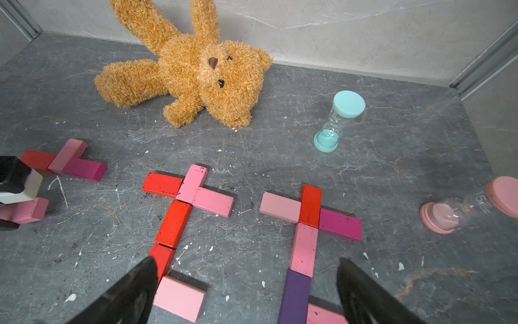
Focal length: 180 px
<question>Quick question, how long is the pink stem block at pixel (213, 201)?</question>
<answer>about 60 mm</answer>
<question>Can you estimate how far the teddy bear at pixel (211, 73) is from the pink stem block at pixel (213, 201)?</question>
<answer>about 192 mm</answer>
<question>The pink foot block at pixel (281, 207): how wide?</question>
<answer>about 31 mm</answer>
<question>What size is the pink foot block at pixel (281, 207) along its longest edge?</question>
<answer>about 60 mm</answer>
<question>Which of the two, the teddy bear or the purple block at pixel (297, 284), is further from the camera?</question>
<answer>the teddy bear</answer>
